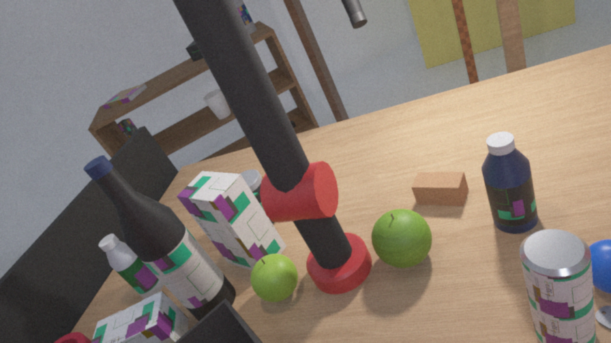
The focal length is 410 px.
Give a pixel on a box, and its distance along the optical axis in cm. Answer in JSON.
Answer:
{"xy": [440, 188], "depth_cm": 61.1}

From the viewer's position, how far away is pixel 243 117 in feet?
1.489

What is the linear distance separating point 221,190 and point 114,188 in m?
0.145

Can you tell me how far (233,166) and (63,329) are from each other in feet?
1.629

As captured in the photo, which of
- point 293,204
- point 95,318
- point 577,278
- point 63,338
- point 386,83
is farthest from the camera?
point 386,83

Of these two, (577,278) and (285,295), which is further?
(285,295)

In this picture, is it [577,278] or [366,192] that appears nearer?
[577,278]

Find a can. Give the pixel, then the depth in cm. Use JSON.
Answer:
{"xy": [559, 286], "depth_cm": 34.2}

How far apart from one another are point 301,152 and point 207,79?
2.251 metres

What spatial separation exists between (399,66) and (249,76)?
91.66 inches

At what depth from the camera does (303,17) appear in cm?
171.1

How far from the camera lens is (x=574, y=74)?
756mm

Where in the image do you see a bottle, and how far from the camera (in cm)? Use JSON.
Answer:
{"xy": [130, 267], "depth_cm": 71.6}

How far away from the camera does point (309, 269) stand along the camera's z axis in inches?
23.38

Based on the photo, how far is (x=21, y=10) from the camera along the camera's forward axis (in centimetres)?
215.6

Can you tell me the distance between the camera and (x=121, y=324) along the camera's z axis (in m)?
0.606

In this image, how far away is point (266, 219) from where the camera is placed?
0.670 metres

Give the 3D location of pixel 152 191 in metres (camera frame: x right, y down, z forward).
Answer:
(-0.411, 0.054, 1.092)

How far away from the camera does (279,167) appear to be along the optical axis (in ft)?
1.583

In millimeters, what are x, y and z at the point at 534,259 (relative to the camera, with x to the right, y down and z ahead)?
(197, 76, 351)
